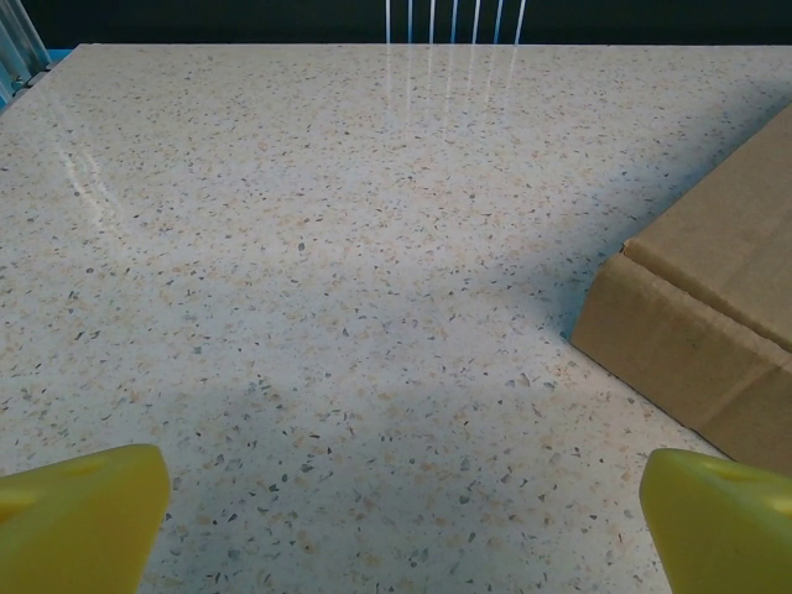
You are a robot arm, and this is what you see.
Operator: Work out how much the end effector should move sideways and vertically to point at the box at (686, 316). Report lengths in inches. Number only. Count left and up as positive.
Robot: (-3.4, 0.1)
Operator: Still short of the box at (686, 316) after the jaws advance 1in straight ahead? Write 1 for yes and 0 for no.
Robot: 1
